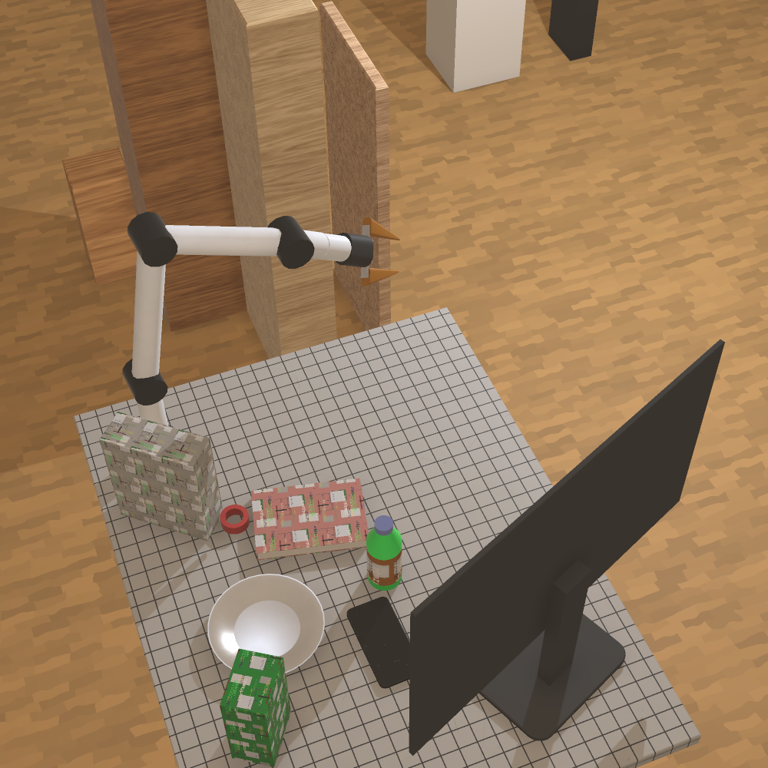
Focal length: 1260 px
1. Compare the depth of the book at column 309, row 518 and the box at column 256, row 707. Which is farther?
the book
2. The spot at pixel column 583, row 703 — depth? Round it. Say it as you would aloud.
six feet
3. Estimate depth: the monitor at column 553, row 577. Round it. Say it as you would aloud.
six feet
